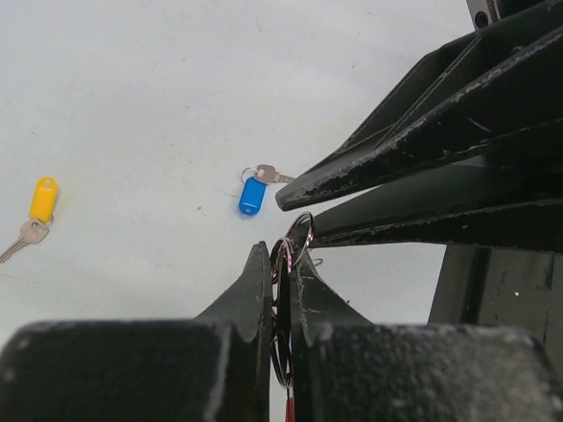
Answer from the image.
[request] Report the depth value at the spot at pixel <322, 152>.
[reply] Estimated at 42 cm.
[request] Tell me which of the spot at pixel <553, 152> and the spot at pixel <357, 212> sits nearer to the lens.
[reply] Pretty sure it's the spot at pixel <553, 152>.
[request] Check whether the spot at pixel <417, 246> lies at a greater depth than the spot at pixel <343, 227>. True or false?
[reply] True.
